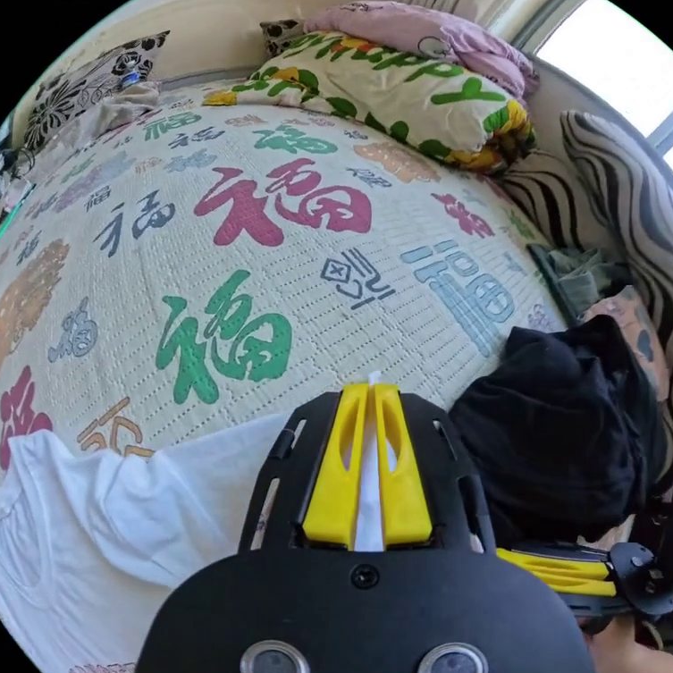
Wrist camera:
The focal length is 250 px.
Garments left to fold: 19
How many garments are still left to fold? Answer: 19 garments
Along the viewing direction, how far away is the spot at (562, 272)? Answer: Its depth is about 39.4 cm.
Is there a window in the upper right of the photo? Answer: Yes, there is.
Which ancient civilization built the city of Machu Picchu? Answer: Machu Picchu was built by the Inca civilization.
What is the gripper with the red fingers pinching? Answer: The gripper's fingers are yellow, not red; they hold white fabric.
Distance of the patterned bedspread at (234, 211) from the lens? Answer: 29.0 cm.
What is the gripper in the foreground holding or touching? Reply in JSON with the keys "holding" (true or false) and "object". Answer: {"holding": true, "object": "white t-shirt"}
